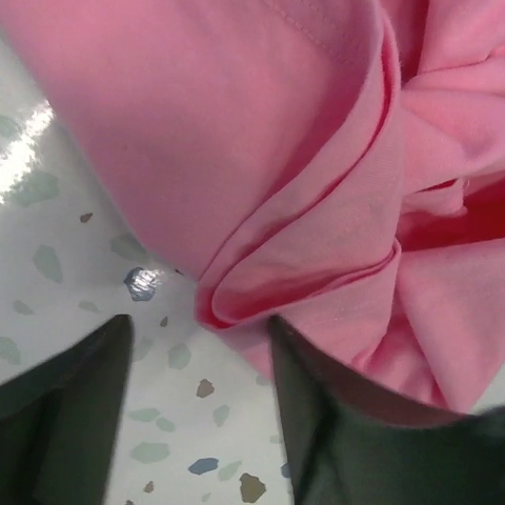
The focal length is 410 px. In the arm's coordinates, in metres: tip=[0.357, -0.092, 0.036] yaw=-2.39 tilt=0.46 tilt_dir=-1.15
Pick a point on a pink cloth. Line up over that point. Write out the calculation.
Pink cloth: at (336, 160)
Where the gripper would land: (196, 309)
Gap right in the image ≈ 0.035 m
Gap up in the image ≈ 0.062 m
Image right, in the arm's axes = (cos(yaw), sin(yaw)) = (cos(-2.39), sin(-2.39)) = (-0.731, -0.683)
Image up, in the arm's axes = (-sin(yaw), cos(yaw)) = (0.683, -0.731)
Move = gap right × image right + gap up × image up = 0.035 × (-0.731, -0.683) + 0.062 × (0.683, -0.731) = (0.017, -0.069) m
New position = tip + move = (0.357, -0.092) + (0.017, -0.069) = (0.374, -0.161) m
Length of the move = √(0.017² + (-0.069)²) = 0.071 m
Lined up already (within 0.02 m)? 0.071 ≥ 0.02, so no
